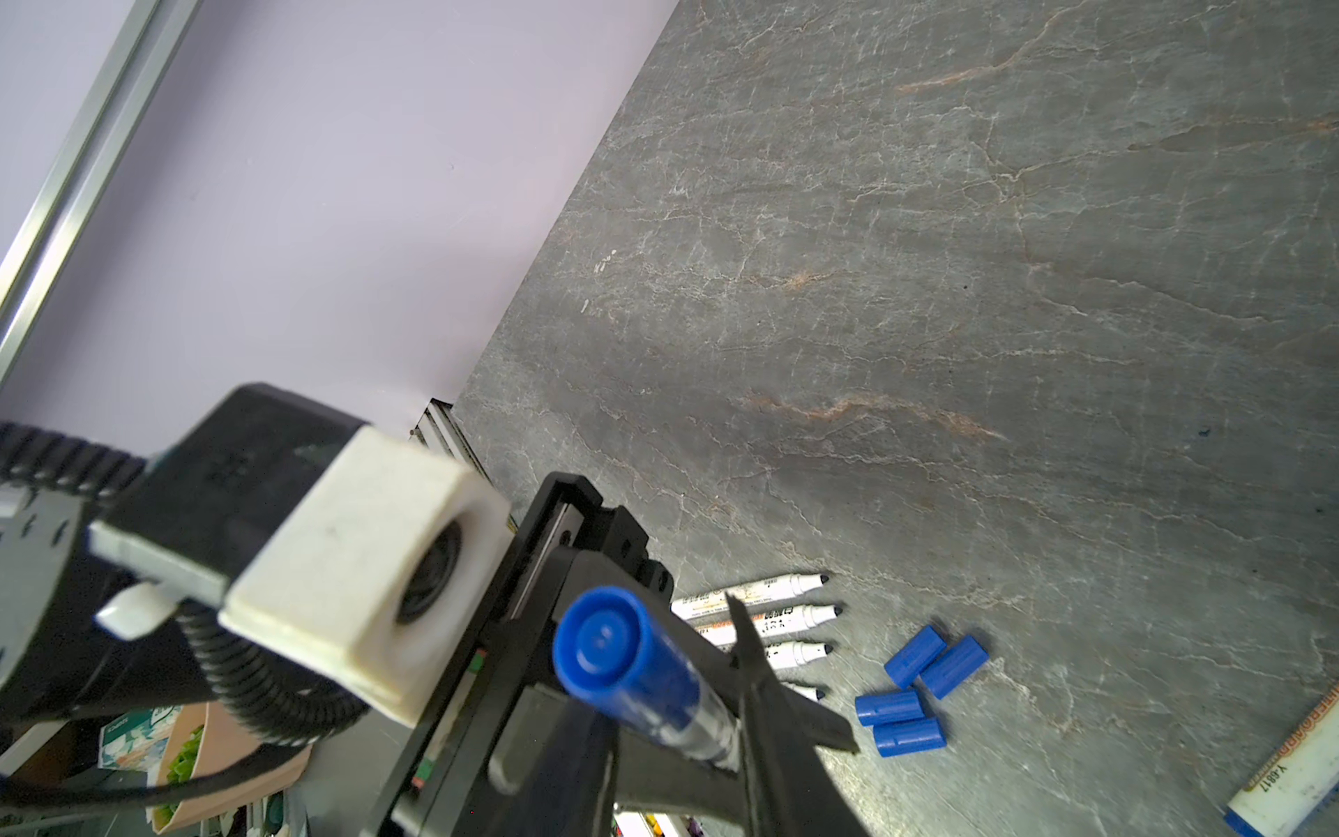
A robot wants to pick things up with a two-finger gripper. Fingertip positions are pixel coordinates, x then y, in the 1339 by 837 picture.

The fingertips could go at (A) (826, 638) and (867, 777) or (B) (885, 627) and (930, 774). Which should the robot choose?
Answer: B

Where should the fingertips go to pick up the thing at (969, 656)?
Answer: [[872, 753], [990, 634]]

